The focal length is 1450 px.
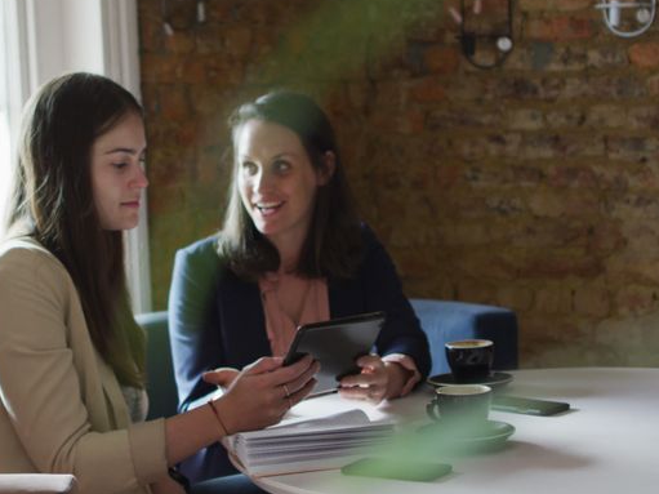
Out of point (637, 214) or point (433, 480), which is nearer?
point (433, 480)

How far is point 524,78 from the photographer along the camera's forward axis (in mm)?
3837

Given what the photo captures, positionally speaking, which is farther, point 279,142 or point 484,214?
point 484,214

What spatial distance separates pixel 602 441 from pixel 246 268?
978 millimetres

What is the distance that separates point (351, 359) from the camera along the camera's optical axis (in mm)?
2450

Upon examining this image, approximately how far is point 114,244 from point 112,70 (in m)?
1.12

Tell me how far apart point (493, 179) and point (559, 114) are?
0.26 meters

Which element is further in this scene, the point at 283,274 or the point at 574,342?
the point at 574,342

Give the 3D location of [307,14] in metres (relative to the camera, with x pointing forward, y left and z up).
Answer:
(3.95, 0.06, 0.63)

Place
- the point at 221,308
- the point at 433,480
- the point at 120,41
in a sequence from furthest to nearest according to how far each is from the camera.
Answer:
the point at 120,41, the point at 221,308, the point at 433,480

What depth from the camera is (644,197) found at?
12.1 feet

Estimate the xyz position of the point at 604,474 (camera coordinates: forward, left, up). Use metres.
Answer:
(1.97, -0.37, -0.31)

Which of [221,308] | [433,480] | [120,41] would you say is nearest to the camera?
[433,480]

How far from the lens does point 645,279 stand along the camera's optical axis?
12.1ft

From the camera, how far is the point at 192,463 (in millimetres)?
2781

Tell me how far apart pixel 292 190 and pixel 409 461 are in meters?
1.00

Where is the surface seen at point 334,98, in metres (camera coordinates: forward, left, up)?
(4.04, -0.01, 0.41)

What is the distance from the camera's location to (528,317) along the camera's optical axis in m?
3.89

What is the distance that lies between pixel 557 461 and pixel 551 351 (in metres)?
1.82

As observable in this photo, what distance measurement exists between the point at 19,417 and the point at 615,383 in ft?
3.52

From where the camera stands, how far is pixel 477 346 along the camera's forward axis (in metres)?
2.46

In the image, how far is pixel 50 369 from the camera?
2138mm

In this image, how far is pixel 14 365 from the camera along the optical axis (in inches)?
83.4
